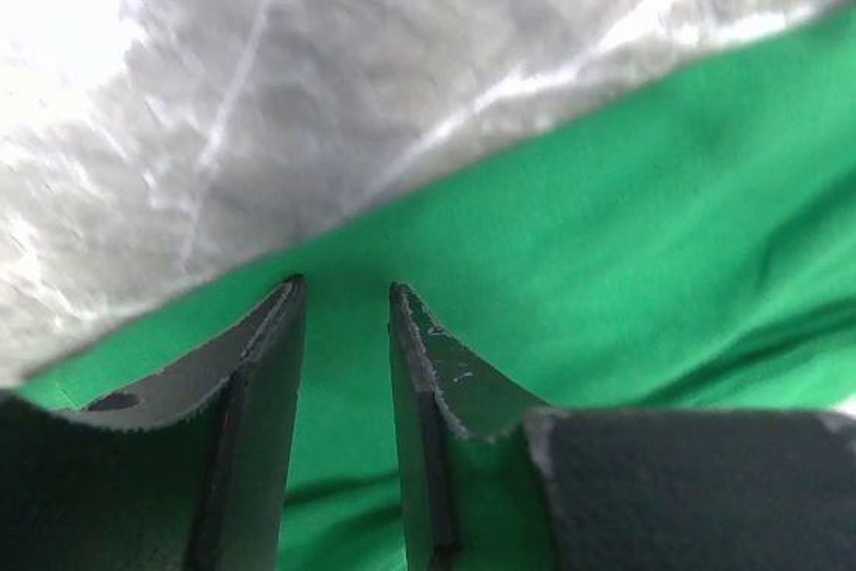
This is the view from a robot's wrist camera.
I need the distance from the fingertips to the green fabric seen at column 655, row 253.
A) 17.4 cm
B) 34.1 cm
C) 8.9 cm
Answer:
C
